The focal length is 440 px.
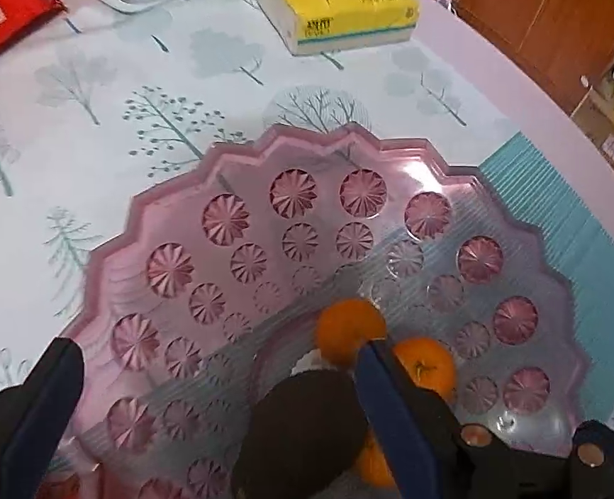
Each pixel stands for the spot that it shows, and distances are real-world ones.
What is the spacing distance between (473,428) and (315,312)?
0.613 ft

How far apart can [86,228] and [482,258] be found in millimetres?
262

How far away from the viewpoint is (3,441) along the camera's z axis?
0.204ft

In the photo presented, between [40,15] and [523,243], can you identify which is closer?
[523,243]

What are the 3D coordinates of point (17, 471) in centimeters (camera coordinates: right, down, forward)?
(-5.2, 4.4, 6.1)

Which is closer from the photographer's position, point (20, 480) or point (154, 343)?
point (20, 480)

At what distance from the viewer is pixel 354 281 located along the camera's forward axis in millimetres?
274

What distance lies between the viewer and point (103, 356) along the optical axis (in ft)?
0.606

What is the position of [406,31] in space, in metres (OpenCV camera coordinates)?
(0.110, -0.216, 0.396)

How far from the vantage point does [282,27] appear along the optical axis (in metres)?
0.372

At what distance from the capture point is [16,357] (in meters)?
0.225

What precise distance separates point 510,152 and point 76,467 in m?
0.398

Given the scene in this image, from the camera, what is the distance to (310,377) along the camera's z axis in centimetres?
20.5

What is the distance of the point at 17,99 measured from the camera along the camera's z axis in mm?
313

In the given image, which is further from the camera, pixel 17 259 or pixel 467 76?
pixel 467 76

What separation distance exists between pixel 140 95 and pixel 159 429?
26.7 cm

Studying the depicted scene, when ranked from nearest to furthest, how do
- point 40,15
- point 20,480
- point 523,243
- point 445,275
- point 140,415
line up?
point 20,480, point 140,415, point 523,243, point 445,275, point 40,15

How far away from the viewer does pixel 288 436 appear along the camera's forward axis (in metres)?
0.188

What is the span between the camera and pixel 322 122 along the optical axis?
13.46 inches

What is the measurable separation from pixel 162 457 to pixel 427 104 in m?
0.346

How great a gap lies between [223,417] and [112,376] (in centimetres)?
6.9

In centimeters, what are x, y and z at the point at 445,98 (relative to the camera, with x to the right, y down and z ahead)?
(13.5, -13.7, 38.0)

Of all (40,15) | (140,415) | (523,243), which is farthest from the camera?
(40,15)
